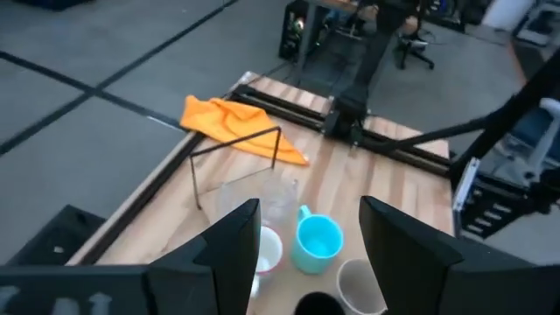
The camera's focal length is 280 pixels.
Quick one: depth of point <191, 114>? Give it in cm.
Approximately 84cm.
Is point <164, 45> set back farther from the camera than point <32, 80>? Write 1 for yes and 0 for no.
1
Depth-wise, point <100, 233> or point <148, 78>: which comes first?
Point <100, 233>.
How far is point <313, 81> from me, looking through this camera? Give it in cm.
Approximately 261cm.
Tell me if point <234, 266> is nearer to the camera than 10cm. Write 1 for yes and 0 for no.
1
